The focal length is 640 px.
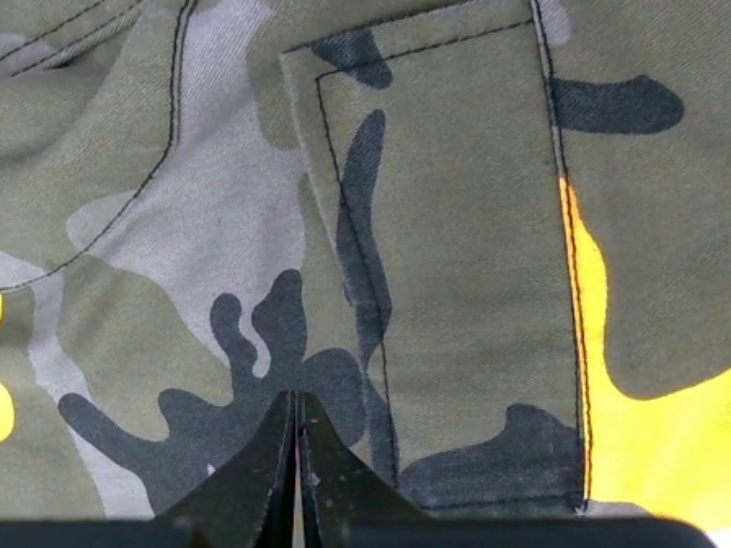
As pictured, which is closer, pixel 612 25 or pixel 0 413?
pixel 612 25

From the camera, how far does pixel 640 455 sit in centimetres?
16.5

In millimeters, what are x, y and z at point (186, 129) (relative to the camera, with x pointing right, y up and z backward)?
(-48, 39, -171)

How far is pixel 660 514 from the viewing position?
0.167 m

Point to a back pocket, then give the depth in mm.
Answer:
[452, 237], 169 mm

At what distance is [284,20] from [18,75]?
0.073m

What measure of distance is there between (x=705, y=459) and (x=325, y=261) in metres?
0.109

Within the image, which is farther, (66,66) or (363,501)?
(66,66)

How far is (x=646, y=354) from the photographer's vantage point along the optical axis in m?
0.165

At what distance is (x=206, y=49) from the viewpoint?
0.159 metres

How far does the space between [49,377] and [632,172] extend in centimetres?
18.5

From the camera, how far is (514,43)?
0.156m

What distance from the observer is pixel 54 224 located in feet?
0.608

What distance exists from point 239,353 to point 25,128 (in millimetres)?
85

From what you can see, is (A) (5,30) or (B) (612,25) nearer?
(B) (612,25)

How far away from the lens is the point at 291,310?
182mm

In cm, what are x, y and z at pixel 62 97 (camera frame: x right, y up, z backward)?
(-8.1, 4.7, -16.6)

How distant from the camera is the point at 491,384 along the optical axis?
0.562 feet
